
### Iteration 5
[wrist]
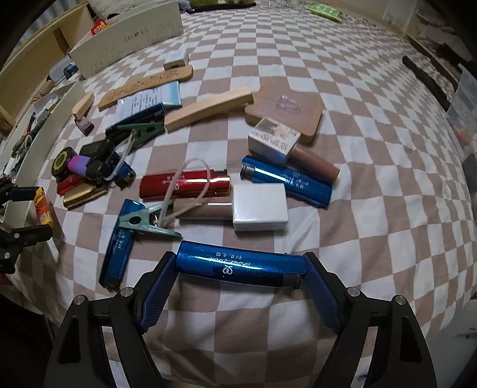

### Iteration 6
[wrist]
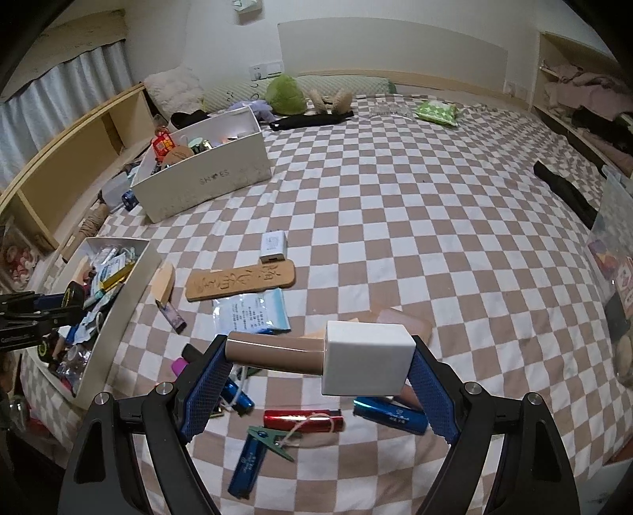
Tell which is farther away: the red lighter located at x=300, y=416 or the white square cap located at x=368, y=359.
the red lighter

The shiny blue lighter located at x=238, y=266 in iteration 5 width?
2.1 cm

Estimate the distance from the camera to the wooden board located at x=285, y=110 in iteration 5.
16.5 cm

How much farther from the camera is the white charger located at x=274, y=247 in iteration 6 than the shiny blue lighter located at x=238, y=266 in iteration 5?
23.5 cm

